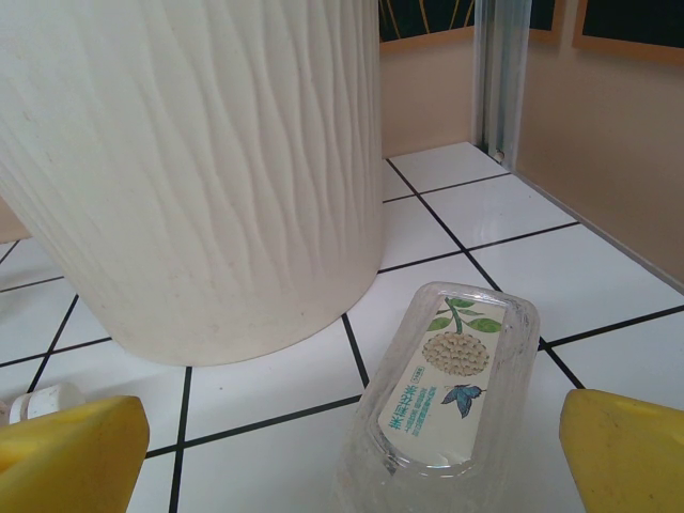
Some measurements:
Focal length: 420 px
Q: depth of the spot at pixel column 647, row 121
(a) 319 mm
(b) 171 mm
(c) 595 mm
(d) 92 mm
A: a
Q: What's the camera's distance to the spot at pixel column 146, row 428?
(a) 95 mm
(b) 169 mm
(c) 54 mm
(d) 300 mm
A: a
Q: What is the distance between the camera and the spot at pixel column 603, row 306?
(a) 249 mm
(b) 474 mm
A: a
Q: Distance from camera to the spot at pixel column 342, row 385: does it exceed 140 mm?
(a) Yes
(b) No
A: a
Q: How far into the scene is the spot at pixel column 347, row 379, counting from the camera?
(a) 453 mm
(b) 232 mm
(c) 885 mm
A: b
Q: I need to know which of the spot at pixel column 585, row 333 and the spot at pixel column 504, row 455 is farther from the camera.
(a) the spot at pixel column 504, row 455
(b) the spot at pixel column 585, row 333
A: b
